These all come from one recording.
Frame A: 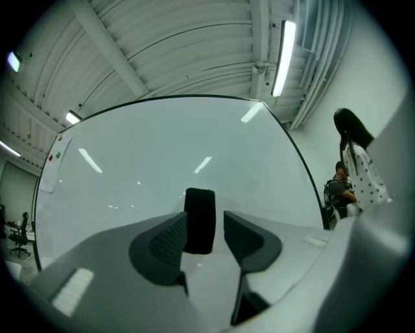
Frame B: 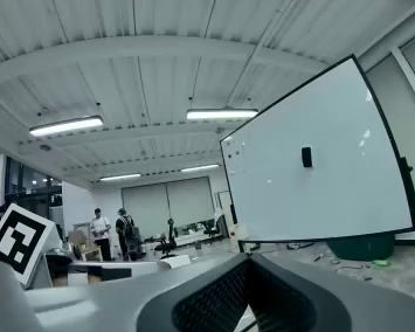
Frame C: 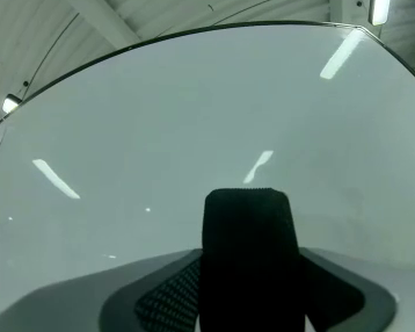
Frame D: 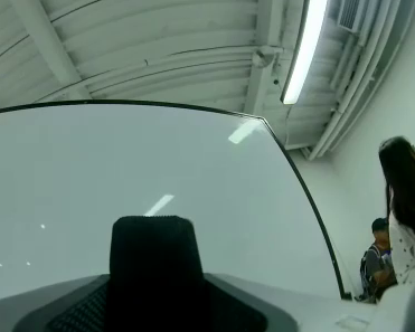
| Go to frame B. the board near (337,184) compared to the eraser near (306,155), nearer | The board. |
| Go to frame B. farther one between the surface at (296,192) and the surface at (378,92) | The surface at (378,92). |
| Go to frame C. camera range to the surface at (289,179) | 0.125m. |
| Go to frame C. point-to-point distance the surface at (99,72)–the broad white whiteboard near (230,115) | 0.239m. |
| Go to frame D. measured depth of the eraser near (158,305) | 0.073m. |
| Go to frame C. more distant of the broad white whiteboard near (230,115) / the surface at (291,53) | The surface at (291,53). |
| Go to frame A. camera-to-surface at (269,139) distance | 0.270m. |
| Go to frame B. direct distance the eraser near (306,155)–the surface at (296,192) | 0.201m. |
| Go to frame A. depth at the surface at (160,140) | 0.208m. |
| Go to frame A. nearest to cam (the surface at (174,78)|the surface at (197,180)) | The surface at (197,180). |
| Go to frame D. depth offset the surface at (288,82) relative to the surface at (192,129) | 1.075m. |
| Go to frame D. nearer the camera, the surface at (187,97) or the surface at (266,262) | The surface at (266,262). |
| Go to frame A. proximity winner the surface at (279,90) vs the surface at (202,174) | The surface at (202,174). |
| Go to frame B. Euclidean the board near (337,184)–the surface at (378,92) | 2.032m. |
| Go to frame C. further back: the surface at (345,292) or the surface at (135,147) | The surface at (135,147). |
